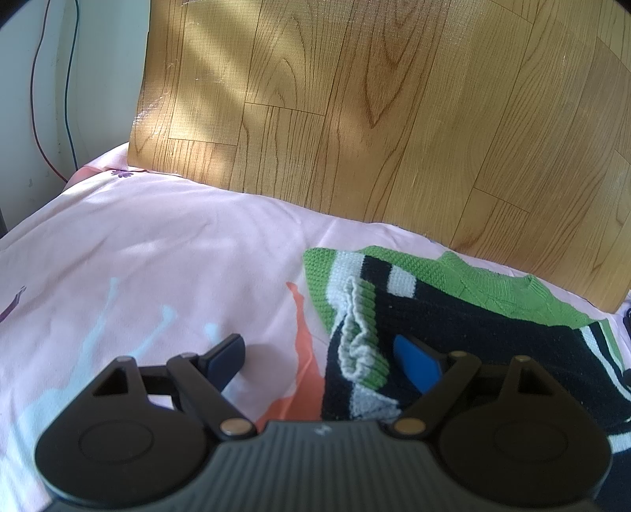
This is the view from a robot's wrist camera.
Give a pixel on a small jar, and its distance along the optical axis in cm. No small jar in view
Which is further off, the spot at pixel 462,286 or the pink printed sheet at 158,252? The spot at pixel 462,286
